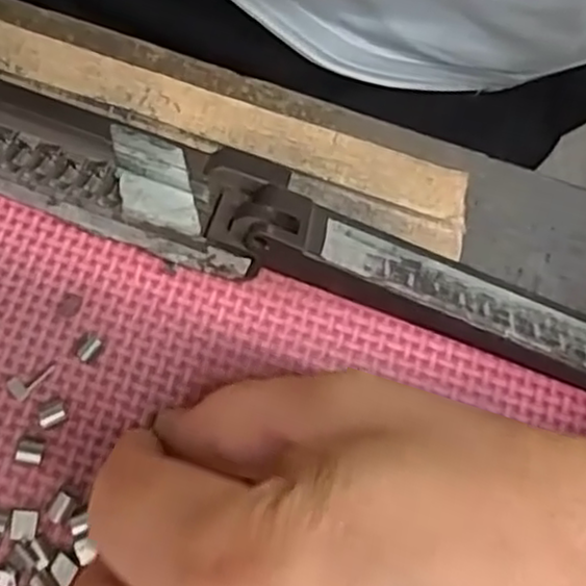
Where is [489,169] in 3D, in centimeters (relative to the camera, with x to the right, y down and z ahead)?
(6.2, -4.1, 23.2)

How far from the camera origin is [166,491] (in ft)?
0.43

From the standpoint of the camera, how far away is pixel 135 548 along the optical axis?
12.6 centimetres

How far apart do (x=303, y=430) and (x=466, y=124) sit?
24.2 cm

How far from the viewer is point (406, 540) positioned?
11.9cm

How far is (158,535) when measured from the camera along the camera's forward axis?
0.12m

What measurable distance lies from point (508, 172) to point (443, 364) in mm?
69

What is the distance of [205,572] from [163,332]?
0.09 meters

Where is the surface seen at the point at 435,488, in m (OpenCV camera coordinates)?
(0.022, 0.029, 0.125)

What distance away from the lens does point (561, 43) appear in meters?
0.30

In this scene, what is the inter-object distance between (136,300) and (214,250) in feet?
0.09

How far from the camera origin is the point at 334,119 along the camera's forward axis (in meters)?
0.22

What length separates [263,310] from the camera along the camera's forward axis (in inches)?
7.86

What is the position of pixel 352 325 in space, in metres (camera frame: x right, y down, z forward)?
(0.015, 0.007, 0.203)

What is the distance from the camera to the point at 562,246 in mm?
231

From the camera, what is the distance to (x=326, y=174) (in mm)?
222

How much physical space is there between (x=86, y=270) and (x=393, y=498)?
108 millimetres
